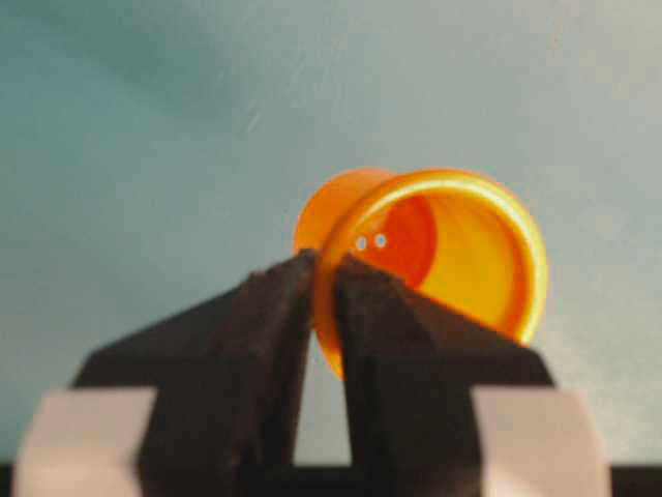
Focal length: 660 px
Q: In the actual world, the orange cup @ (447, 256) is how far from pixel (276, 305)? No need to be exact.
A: About 9 cm.
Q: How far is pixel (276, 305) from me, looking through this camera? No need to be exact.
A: 12 cm.
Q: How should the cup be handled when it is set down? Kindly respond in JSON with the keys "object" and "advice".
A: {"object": "cup", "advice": "Keep a steady hold on the rim, lower the cup slowly until its base rests flat on the surface, and only then release it."}
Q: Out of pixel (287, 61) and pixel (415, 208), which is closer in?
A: Closer: pixel (415, 208)
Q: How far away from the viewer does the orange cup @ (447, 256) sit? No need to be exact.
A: That's 19 cm.
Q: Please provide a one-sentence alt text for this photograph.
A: A robot gripper with dark fingers holds the rim of an orange cup above a plain blue-grey surface.
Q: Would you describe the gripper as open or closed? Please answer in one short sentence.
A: The gripper is closed, with its fingertips pinching the wall of the cup.
